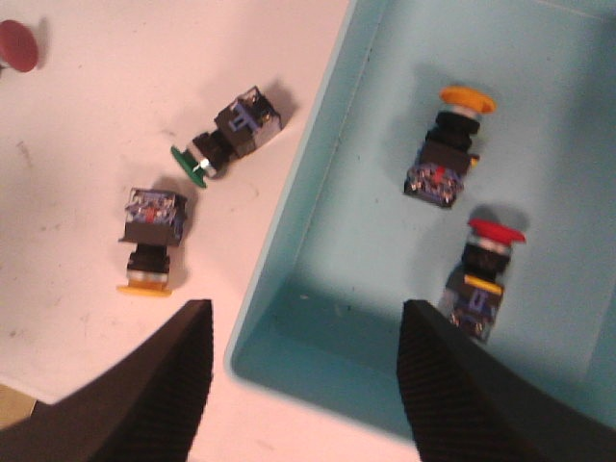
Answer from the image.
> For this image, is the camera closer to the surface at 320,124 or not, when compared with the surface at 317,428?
Yep
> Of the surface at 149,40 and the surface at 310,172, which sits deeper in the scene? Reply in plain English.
The surface at 149,40 is the more distant one.
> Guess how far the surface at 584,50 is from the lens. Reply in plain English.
It's roughly 13.4 inches from the lens.
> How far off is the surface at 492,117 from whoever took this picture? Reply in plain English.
13.7 inches.
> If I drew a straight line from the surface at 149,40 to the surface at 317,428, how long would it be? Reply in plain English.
Roughly 12.9 inches in a straight line.
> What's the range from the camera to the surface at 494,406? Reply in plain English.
It's about 2.8 inches away.
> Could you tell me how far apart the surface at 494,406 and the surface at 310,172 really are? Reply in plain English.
Close to 9.3 inches.
